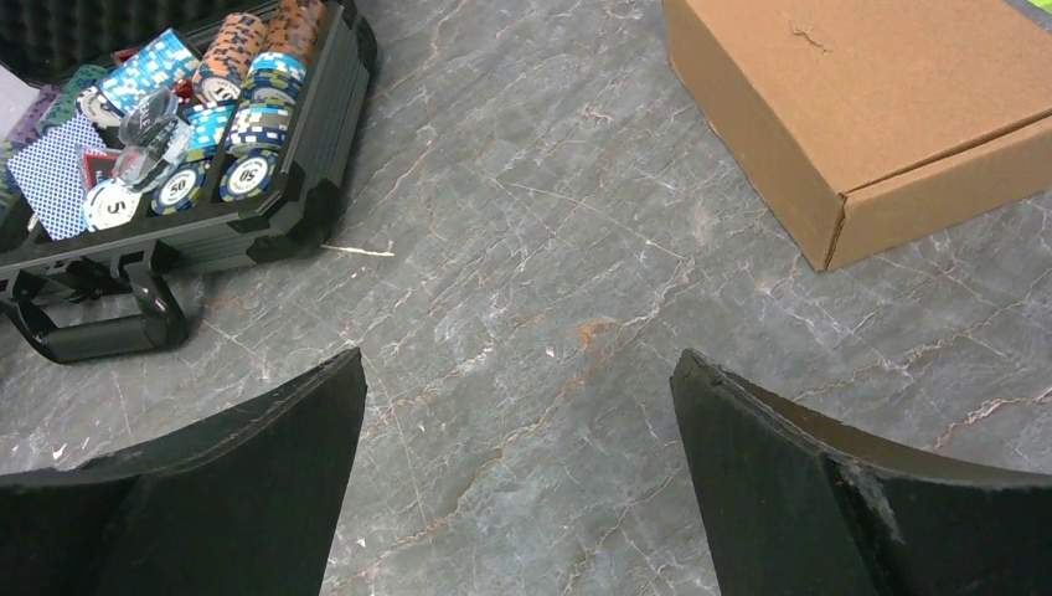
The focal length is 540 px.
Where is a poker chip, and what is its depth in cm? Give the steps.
Pixel: (246, 179)
Opposite edges: (224, 201), (273, 152)
Apparent span = √((273 - 224)² + (201 - 152)²) = 69 px
Real span ≈ 4.1 cm
Depth = focal length · real span / apparent span = 540 · 4.1 / 69 = 32.1 cm
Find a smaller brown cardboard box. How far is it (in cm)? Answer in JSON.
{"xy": [875, 99], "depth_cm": 20.3}
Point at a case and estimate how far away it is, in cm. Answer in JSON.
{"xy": [60, 34], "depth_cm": 43.8}
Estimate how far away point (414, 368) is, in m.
0.28
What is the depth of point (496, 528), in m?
0.23
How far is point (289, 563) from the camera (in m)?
0.10
